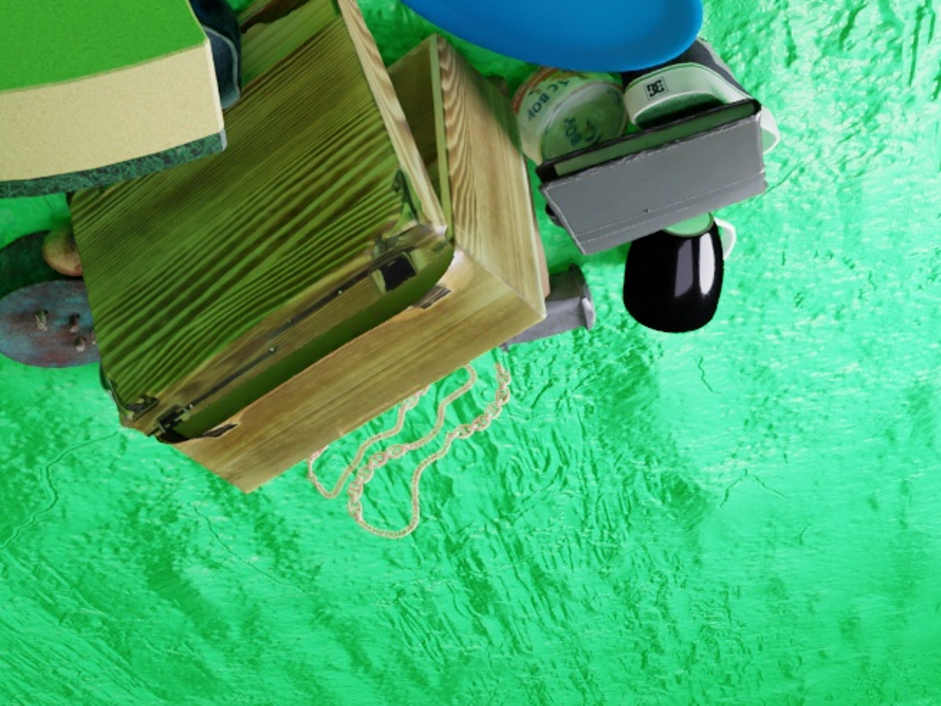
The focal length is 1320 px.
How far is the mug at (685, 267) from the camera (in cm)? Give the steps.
Edge pixels: (681, 223), (681, 333)
True size parallel to the image plane ≈ 9.7 cm
Size in the image = 333 − 223 = 110 px
Depth = focal length × true size ÷ size in the image = 1320 × 9.7 ÷ 110 = 116.4 cm
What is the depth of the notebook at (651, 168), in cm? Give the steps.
Edge pixels: (547, 212), (762, 140)
True size parallel to the image plane ≈ 17.5 cm
Size in the image = √((762 − 547)² + (212 − 140)²) = 227 px
Depth = focal length × true size ÷ size in the image = 1320 × 17.5 ÷ 227 = 101.8 cm
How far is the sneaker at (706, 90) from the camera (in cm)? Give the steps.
Edge pixels: (622, 98), (777, 123)
True size parallel to the image plane ≈ 12.0 cm
Size in the image = √((777 − 622)² + (123 − 98)²) = 157 px
Depth = focal length × true size ÷ size in the image = 1320 × 12.0 ÷ 157 = 100.9 cm
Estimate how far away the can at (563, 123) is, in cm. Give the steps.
Edge pixels: (515, 117), (626, 117)
True size parallel to the image plane ≈ 8.5 cm
Size in the image = 626 − 515 = 111 px
Depth = focal length × true size ÷ size in the image = 1320 × 8.5 ÷ 111 = 101.1 cm
